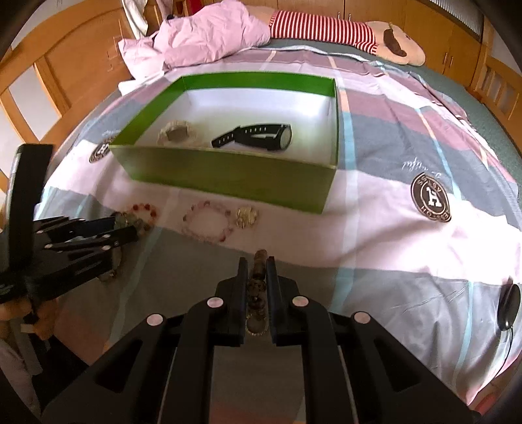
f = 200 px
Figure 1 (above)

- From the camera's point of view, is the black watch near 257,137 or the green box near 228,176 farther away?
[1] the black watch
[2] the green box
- 1
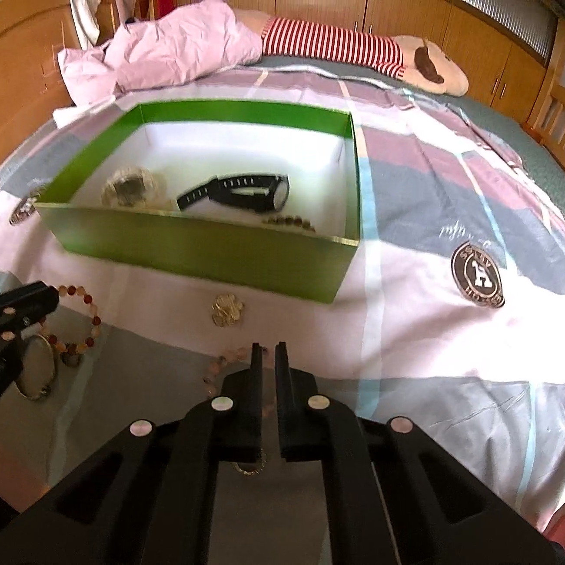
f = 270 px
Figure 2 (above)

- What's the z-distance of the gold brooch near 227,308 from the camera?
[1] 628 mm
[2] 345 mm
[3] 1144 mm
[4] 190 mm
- 4
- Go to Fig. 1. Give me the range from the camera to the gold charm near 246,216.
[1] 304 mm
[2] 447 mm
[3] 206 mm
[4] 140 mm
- 3
